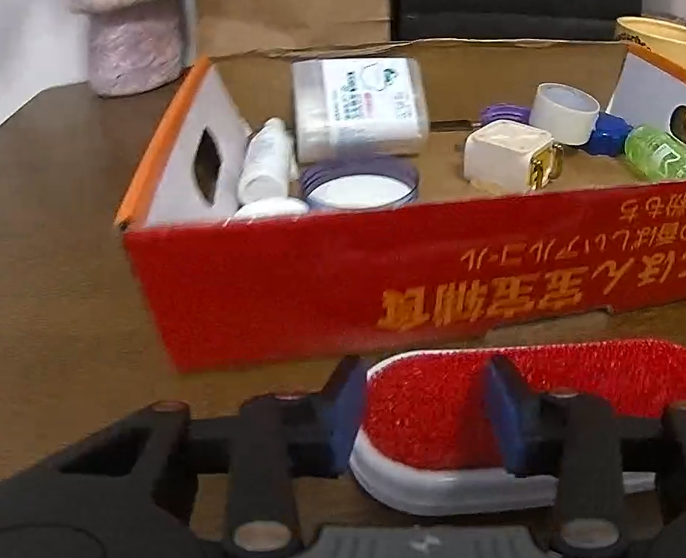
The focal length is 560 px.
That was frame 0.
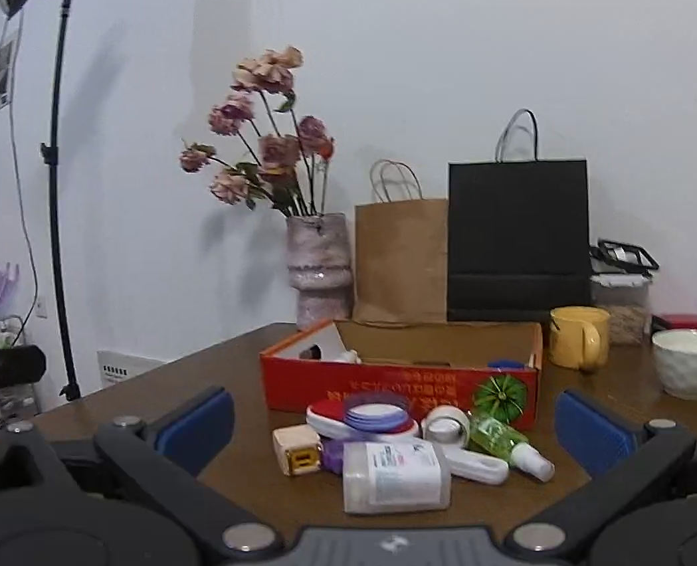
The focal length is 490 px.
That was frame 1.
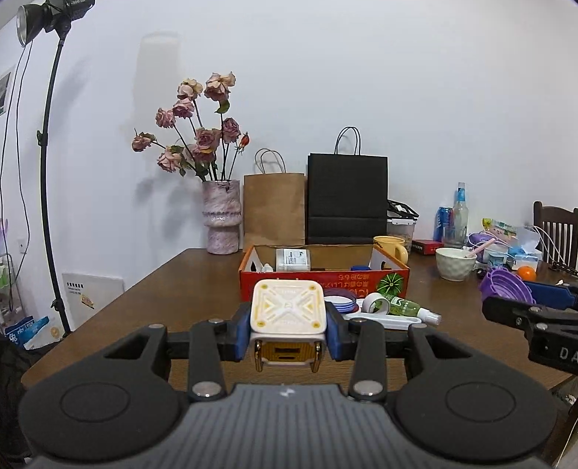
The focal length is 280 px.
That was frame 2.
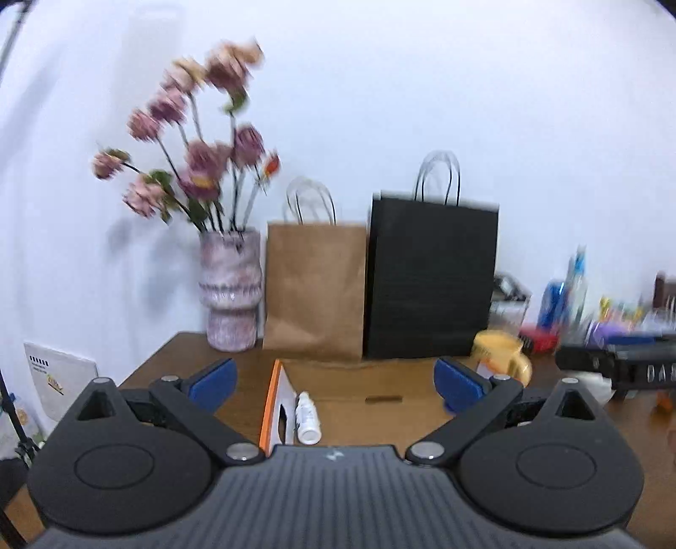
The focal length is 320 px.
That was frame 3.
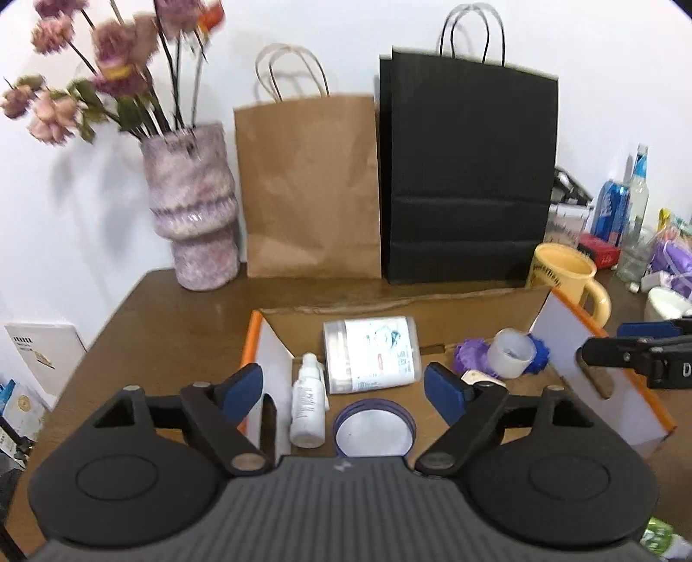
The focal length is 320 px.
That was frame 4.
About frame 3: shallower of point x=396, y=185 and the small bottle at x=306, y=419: small bottle at x=306, y=419
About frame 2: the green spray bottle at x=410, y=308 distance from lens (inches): 17.2
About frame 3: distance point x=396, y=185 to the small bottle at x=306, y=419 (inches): 20.2
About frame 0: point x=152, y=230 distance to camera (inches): 7.2
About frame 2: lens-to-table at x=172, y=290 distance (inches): 22.6
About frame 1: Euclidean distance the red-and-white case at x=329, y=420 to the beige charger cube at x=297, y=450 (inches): 2.8
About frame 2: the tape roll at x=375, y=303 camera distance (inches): 18.1
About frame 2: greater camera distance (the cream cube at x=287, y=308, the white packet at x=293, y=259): white packet
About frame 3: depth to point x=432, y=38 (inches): 23.2
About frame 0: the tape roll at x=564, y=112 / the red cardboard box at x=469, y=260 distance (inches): 7.4
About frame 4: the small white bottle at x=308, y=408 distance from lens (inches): 9.9
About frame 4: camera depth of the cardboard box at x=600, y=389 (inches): 9.2
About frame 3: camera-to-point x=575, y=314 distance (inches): 26.6
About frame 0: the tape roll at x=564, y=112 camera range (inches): 12.9
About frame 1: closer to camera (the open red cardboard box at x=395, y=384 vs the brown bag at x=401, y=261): open red cardboard box
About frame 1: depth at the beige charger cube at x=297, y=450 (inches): 17.4
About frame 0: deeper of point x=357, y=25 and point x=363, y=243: point x=357, y=25
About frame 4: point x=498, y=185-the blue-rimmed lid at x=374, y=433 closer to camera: blue-rimmed lid at x=374, y=433
